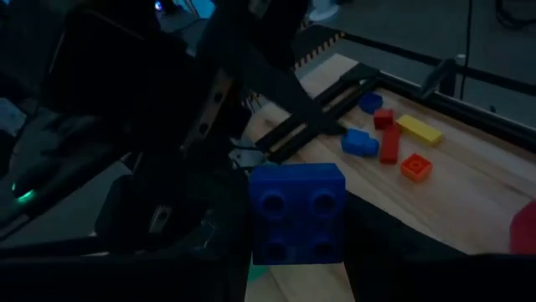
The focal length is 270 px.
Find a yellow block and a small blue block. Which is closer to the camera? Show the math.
Yellow block: at (412, 125), depth ≈ 45.4 cm
Small blue block: at (371, 101), depth ≈ 51.8 cm
Depths: 45.4 < 51.8
Closer to the camera: yellow block
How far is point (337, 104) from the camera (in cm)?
55.1
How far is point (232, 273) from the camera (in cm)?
6.7
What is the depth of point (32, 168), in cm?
74.6
